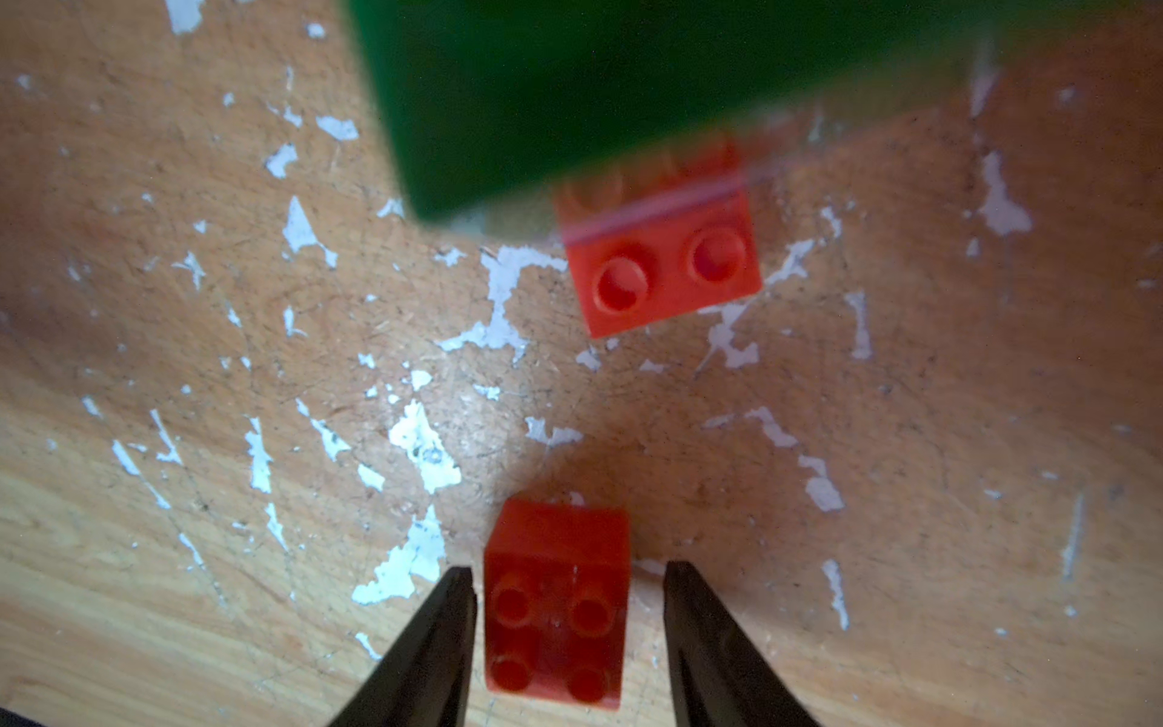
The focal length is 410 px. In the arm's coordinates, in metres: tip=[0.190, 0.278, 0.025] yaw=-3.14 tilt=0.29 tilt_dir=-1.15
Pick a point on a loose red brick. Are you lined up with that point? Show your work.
Loose red brick: at (558, 604)
Spot straight below the gripper: (572, 587)
Gap right in the image: about -0.002 m
Gap up in the image: about 0.003 m
Image right, in the arm's axes = (cos(yaw), sin(yaw)) = (cos(-3.14), sin(-3.14)) = (-1.000, -0.002)
Image up, in the arm's axes = (-sin(yaw), cos(yaw)) = (0.002, -1.000)
Move = gap right * image right + gap up * image up = -0.002 * (-1.000, -0.002) + 0.003 * (0.002, -1.000) = (0.002, -0.003) m
Target = tip + move = (0.190, 0.278) + (0.002, -0.003) = (0.192, 0.275) m
Length of the move = sqrt(0.002^2 + (-0.003)^2) = 0.004 m
Lined up (within 0.02 m)? 0.004 < 0.02, so yes
